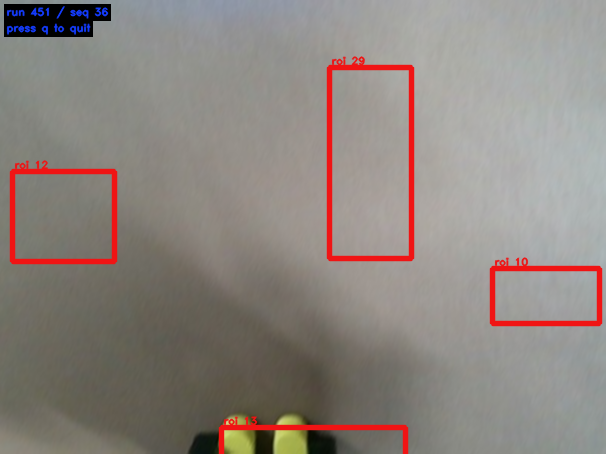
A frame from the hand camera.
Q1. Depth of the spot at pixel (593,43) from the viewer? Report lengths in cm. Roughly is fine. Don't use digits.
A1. thirteen centimetres

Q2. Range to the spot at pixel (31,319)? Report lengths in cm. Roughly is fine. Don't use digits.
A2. fifteen centimetres

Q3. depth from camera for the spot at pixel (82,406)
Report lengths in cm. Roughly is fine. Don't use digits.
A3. sixteen centimetres

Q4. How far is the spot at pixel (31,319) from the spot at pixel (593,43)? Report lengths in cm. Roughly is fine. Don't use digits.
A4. fifteen centimetres

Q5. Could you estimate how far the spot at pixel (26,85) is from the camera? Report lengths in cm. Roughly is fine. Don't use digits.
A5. fourteen centimetres

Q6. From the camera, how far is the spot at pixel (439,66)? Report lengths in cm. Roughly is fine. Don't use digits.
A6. thirteen centimetres

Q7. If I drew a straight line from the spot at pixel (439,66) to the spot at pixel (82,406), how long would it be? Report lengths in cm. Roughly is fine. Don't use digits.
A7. twelve centimetres

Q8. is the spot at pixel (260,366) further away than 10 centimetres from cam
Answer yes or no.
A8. yes

